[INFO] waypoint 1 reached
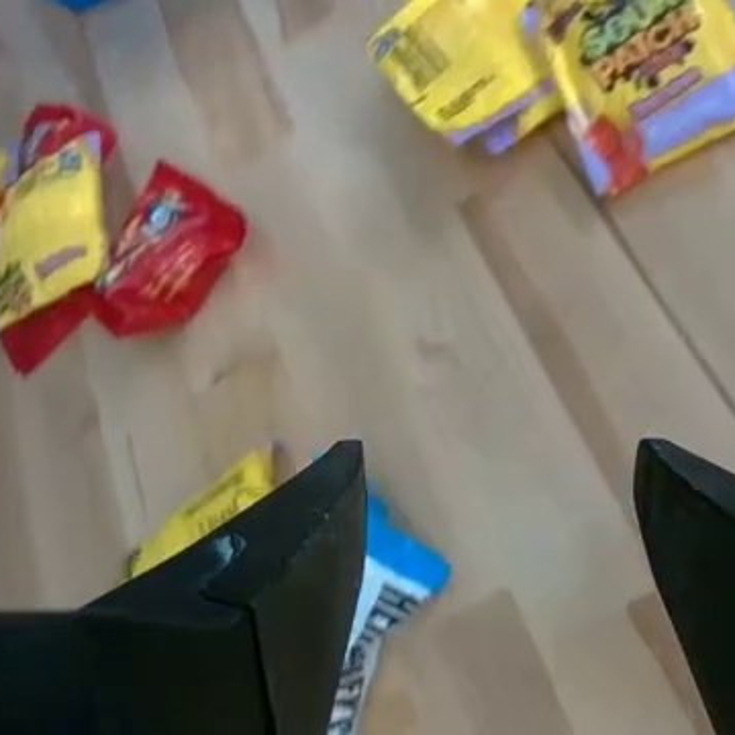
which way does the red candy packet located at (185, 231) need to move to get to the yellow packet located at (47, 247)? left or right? Left
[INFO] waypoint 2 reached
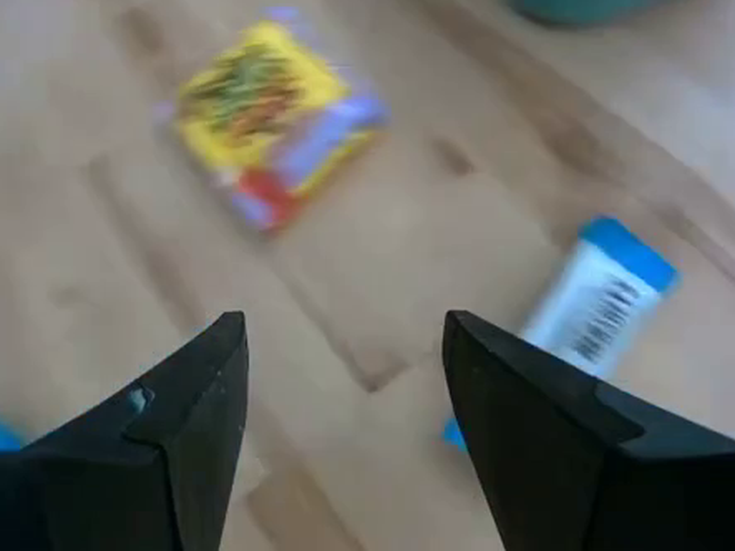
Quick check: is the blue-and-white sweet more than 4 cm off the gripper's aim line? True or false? True
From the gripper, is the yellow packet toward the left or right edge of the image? Left
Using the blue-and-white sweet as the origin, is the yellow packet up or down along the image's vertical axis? Up
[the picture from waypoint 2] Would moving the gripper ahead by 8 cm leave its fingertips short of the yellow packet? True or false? True
